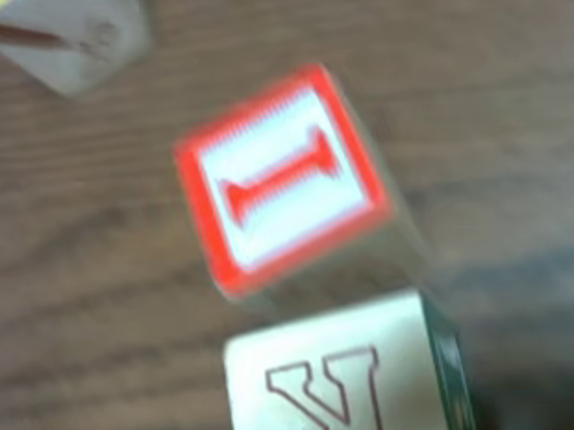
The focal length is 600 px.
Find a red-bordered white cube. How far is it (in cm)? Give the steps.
Location: (291, 195)
Opposite edges: (196, 225), (365, 137)
Size in pixels = √((365 − 196)² + (225 − 137)²) = 191 px
True size ≈ 3.0 cm
Distance = focal length × true size ÷ size in pixels = 600 × 3.0 ÷ 191 = 9.4 cm
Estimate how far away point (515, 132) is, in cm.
11.6
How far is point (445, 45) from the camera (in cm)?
12.7
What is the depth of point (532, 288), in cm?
10.8
